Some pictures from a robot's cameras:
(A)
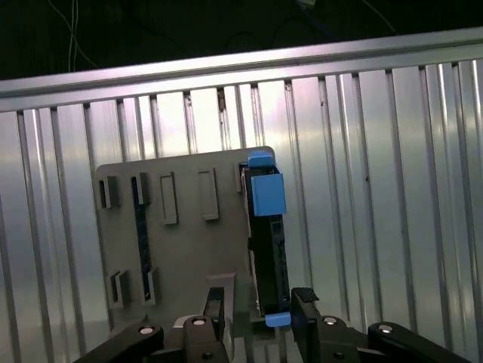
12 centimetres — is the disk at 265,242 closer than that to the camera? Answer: no
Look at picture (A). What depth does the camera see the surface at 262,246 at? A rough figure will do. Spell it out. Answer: twenty centimetres
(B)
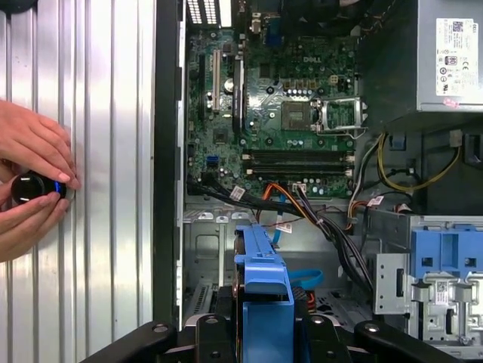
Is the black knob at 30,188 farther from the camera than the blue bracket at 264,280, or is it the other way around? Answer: the black knob
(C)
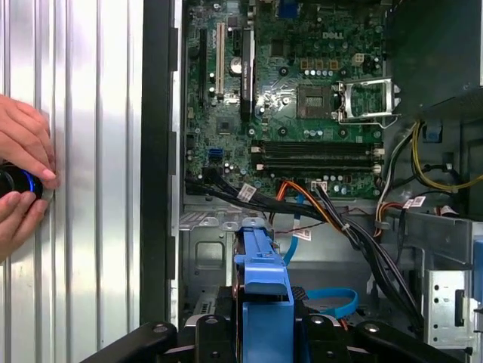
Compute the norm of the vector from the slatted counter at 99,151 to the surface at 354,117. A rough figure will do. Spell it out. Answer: thirty-three centimetres
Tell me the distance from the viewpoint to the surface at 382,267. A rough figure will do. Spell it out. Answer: twenty-eight centimetres
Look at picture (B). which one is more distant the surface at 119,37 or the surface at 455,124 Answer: the surface at 119,37
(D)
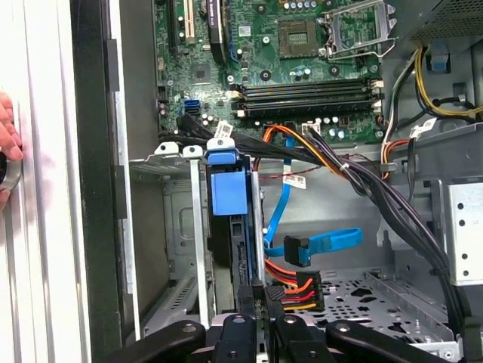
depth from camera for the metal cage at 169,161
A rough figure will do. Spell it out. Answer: twenty-one centimetres
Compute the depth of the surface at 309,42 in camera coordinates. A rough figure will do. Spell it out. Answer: thirty-three centimetres
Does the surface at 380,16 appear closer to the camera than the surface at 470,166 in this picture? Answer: no
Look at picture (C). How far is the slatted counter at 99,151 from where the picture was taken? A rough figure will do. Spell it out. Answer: thirty-nine centimetres
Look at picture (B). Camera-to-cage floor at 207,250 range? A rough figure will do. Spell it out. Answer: forty-five centimetres
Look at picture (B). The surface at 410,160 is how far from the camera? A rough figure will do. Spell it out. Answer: forty-five centimetres
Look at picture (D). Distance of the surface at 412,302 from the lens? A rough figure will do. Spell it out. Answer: twenty-four centimetres
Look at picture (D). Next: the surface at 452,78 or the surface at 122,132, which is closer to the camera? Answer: the surface at 122,132
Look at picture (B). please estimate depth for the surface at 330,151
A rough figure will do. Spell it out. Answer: forty-three centimetres
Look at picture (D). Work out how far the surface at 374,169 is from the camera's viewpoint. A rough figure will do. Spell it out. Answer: thirty-three centimetres
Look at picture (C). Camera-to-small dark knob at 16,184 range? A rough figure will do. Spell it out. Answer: thirty-five centimetres
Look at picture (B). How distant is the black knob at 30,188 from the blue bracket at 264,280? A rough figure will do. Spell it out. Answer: forty centimetres
